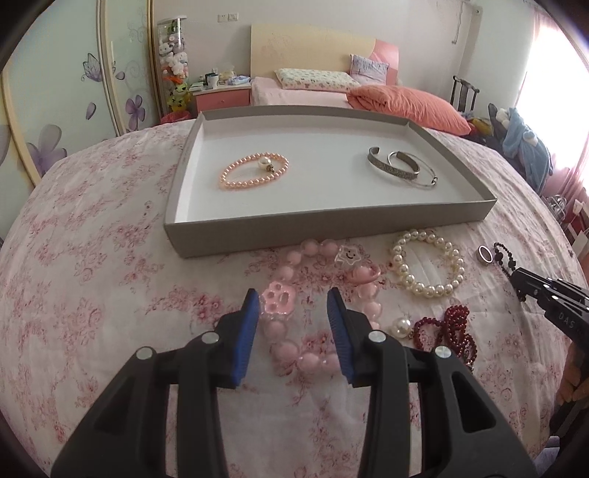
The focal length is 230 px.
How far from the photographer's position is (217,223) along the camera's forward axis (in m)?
0.12

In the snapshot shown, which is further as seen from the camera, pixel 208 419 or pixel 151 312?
pixel 151 312

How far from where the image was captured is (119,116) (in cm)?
90.9

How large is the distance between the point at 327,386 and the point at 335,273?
0.07m

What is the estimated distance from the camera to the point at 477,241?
0.18 m

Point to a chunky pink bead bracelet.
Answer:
[291,349]

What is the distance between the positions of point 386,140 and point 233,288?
0.29 meters

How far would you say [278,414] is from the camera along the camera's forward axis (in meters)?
0.09

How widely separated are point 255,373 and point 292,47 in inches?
85.99

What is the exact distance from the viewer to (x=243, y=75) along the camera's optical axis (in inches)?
62.64

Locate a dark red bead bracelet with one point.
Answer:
(453, 331)

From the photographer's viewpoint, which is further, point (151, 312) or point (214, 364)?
point (151, 312)

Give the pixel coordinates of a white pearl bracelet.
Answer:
[427,263]

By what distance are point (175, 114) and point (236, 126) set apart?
1.77 meters

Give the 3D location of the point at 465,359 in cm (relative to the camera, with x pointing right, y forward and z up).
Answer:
(11.9, 10.6, -8.2)

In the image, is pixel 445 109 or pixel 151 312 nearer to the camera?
pixel 151 312

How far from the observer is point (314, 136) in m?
0.27

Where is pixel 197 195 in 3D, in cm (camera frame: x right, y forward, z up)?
(-8.4, 18.3, 3.9)

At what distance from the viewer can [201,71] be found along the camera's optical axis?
1.46 metres

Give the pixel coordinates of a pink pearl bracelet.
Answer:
(254, 171)

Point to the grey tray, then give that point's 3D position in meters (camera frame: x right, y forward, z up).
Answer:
(331, 224), at (0.025, 0.147, 0.010)

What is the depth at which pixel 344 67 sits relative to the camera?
1.63 meters
